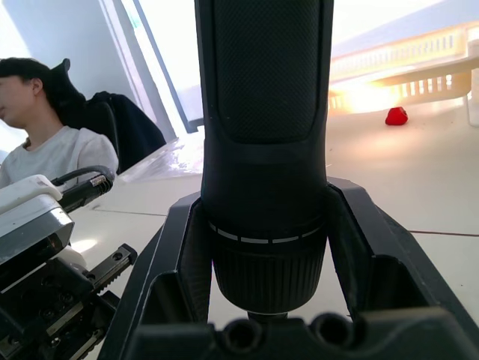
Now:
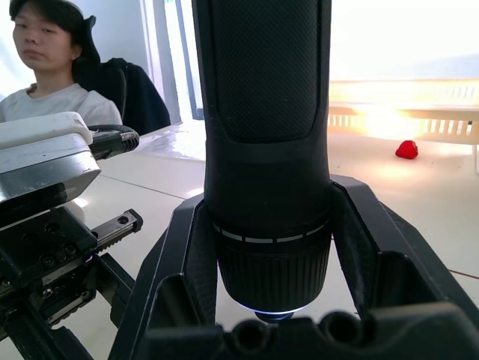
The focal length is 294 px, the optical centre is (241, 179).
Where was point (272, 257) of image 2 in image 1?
moved
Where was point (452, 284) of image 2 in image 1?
on the gripper
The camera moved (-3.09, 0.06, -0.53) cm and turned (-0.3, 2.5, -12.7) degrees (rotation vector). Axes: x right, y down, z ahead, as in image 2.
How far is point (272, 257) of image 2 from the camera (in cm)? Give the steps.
Match in image 1: it moved, so can't triangulate
Depth ≈ 8.1 cm
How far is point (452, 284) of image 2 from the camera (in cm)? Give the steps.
Match in image 1: it moves with the camera, so can't triangulate
Depth ≈ 5.7 cm
